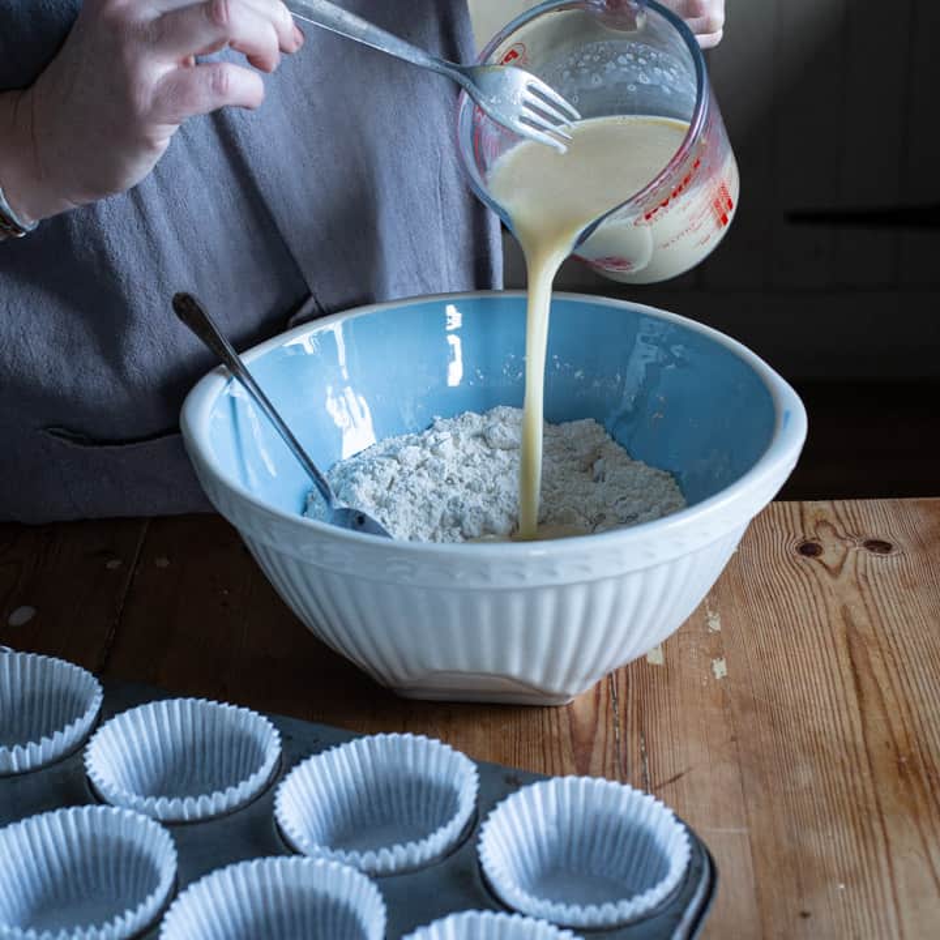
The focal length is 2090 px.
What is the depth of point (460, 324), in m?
1.059
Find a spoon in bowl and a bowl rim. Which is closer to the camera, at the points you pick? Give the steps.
Spoon in bowl: at (261, 401), depth ≈ 96.6 cm
Bowl rim: at (515, 551), depth ≈ 81.8 cm
Comparison: 81.8 < 96.6
Closer: bowl rim
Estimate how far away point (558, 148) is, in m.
1.007
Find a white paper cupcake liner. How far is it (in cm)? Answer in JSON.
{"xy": [584, 853], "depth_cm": 82.1}
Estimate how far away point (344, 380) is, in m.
1.041
